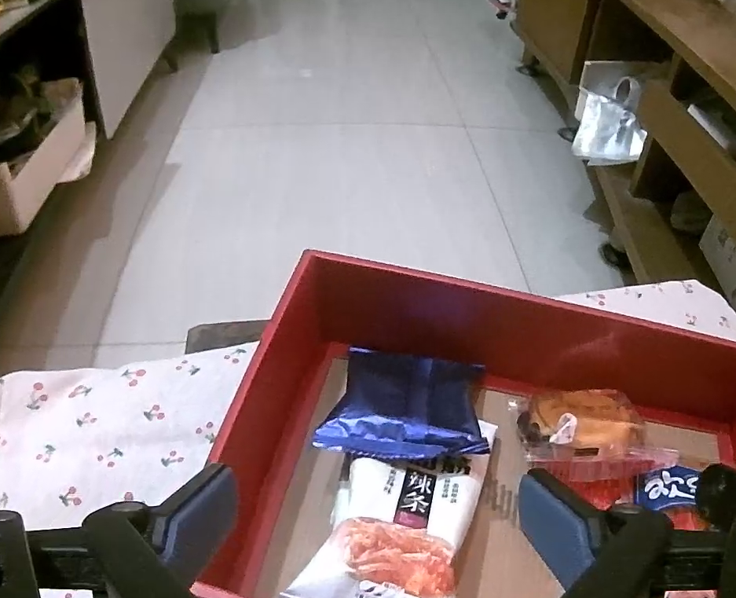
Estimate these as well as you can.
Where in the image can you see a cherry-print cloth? 84,418
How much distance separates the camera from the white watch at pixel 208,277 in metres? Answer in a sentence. I can't answer that: there isn't a white watch in the photo.
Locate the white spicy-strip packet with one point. 399,535
